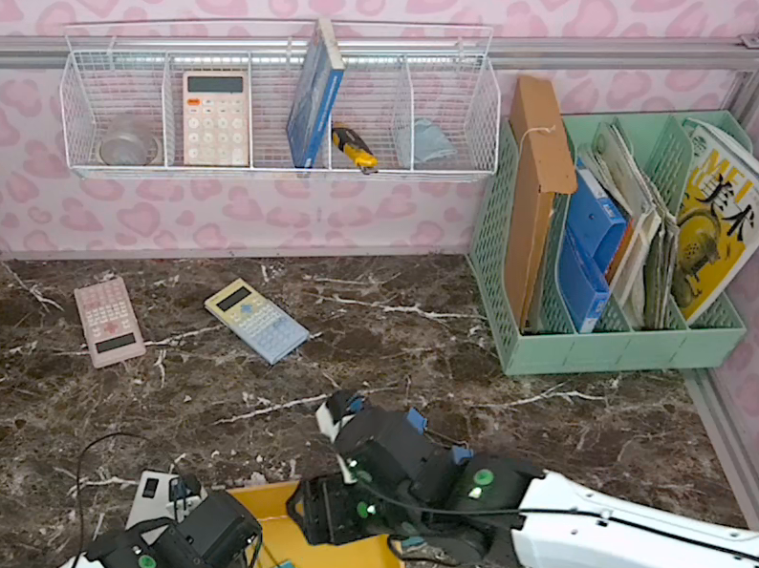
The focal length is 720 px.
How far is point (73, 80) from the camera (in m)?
0.977
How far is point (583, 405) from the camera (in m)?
1.039
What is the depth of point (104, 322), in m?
1.129
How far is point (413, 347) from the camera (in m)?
1.108
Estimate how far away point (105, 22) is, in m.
0.957
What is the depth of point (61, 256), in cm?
125.4
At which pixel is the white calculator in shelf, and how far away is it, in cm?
(213, 105), 95.5 cm
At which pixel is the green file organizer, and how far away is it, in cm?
(610, 241), 97.7 cm
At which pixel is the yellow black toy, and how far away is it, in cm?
(346, 140), 97.6 cm
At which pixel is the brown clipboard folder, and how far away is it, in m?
(544, 170), 0.851 m
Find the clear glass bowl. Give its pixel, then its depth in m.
(121, 151), 0.984 m
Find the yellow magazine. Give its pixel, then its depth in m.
(733, 199), 0.988 m
